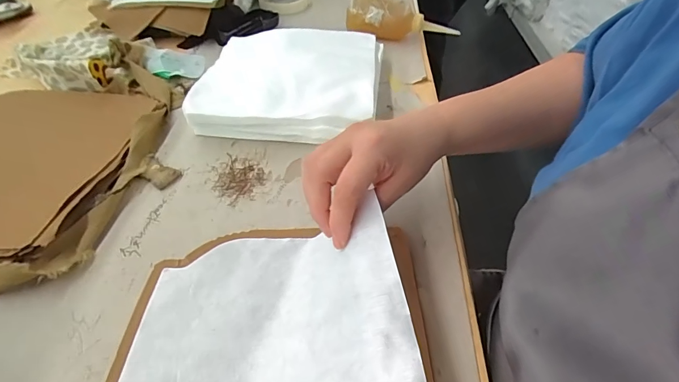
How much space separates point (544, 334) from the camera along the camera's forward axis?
18.5cm

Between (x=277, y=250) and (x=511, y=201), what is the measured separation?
19.31 inches

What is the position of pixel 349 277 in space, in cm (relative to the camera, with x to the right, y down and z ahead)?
(0.7, 6.2, 27.7)

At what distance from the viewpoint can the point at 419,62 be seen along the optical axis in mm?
667

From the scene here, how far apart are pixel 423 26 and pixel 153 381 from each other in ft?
1.969

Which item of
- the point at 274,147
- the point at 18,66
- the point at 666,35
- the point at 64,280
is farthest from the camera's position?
the point at 18,66

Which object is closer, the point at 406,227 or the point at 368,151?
the point at 368,151

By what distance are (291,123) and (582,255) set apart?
309 millimetres

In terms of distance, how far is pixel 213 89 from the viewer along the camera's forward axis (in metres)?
0.460

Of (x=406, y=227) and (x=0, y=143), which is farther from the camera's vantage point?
(x=0, y=143)

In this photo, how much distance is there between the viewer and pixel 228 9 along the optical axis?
2.092ft

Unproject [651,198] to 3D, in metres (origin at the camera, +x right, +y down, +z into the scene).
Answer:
(0.148, 0.003, 0.185)

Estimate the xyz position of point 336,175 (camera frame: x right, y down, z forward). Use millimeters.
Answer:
(-2, -12, 296)

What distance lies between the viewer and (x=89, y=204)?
354 millimetres

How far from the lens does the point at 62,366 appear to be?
273 millimetres

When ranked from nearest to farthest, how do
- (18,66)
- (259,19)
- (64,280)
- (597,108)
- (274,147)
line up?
(597,108)
(64,280)
(274,147)
(18,66)
(259,19)

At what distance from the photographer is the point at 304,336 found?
11.01 inches

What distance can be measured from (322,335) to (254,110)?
262 mm

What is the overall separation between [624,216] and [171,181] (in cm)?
37.5

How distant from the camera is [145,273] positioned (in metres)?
0.324

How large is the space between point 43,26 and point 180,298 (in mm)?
664

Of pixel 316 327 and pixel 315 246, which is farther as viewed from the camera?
pixel 315 246

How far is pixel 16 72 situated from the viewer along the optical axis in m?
0.543
